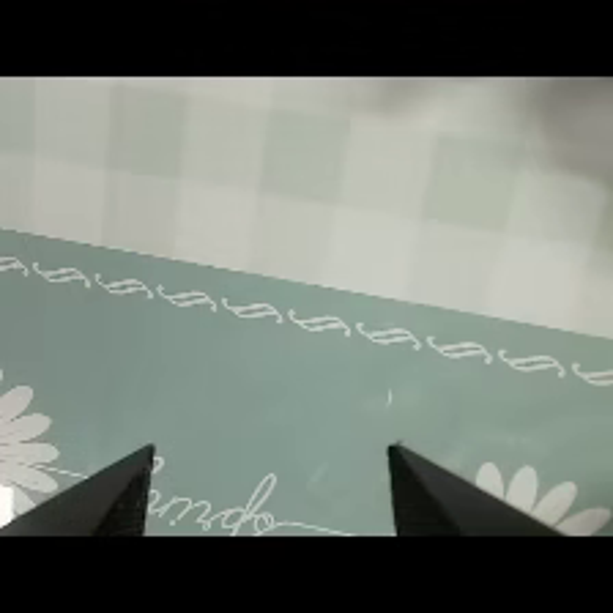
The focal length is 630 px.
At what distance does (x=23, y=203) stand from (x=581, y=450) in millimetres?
318

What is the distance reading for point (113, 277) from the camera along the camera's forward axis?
338 millimetres

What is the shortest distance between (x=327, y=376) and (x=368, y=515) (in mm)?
84

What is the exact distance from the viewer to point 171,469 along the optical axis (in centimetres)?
36.0

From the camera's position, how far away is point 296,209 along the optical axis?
1.027 feet

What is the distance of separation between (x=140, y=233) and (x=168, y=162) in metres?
0.040

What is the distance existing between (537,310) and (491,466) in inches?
3.37

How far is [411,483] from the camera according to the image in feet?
0.567

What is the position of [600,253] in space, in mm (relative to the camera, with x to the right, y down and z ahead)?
(157, -41, 295)

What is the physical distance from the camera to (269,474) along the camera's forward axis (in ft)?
1.153

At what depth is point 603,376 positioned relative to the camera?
31.0 cm

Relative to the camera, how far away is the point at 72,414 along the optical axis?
362 millimetres

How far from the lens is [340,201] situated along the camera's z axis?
30.9cm

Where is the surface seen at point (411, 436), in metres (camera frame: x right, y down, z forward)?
(0.077, 0.051, 0.333)

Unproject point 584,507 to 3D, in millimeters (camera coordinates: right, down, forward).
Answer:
(165, 87, 328)

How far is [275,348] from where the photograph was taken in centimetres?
33.3

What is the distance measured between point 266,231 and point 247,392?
0.088m

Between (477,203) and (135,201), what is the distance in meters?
0.171
